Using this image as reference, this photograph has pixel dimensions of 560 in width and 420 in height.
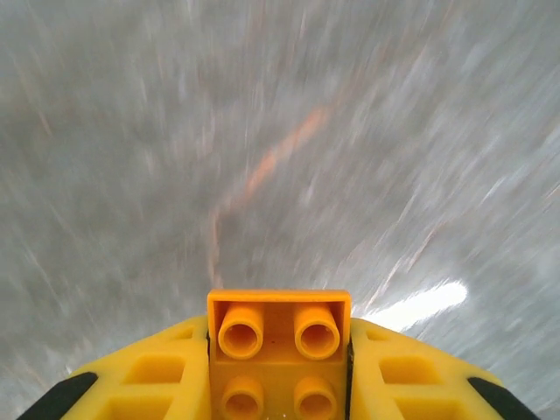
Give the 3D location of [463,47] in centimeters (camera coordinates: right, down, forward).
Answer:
(9.7, -8.5, 17.7)

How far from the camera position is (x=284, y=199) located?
17.0 cm

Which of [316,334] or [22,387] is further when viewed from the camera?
[22,387]

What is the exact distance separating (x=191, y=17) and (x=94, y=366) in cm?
16.4

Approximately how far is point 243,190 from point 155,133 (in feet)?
0.17

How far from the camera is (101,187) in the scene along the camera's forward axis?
166 millimetres

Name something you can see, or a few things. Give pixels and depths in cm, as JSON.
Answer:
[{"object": "orange lego", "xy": [278, 351], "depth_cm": 7.8}]

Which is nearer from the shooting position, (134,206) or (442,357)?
(442,357)

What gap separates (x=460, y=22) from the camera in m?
0.18

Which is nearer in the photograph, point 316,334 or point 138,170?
point 316,334

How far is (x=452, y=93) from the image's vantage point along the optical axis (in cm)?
17.6

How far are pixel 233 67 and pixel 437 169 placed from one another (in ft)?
0.38

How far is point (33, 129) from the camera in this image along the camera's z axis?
6.48 inches

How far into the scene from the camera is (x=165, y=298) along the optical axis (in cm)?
16.6

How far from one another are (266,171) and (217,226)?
0.119 feet

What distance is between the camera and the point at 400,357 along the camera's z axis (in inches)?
2.75

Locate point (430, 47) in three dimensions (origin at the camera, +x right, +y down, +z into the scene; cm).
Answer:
(8.0, -8.4, 17.6)

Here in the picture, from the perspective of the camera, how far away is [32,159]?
6.47 inches
